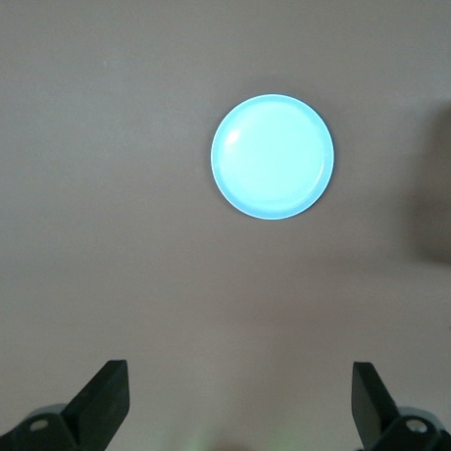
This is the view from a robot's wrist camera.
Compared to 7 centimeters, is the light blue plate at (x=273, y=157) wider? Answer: yes
